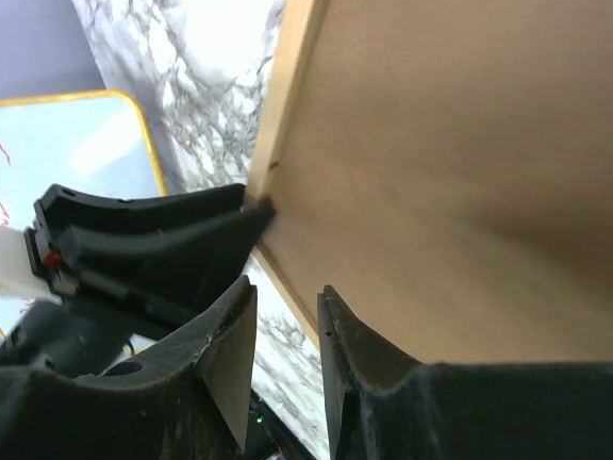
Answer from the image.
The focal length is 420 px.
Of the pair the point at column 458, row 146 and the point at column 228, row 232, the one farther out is the point at column 228, row 232.
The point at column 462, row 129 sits 14.1 cm from the camera.
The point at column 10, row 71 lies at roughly 54.1 cm from the camera.
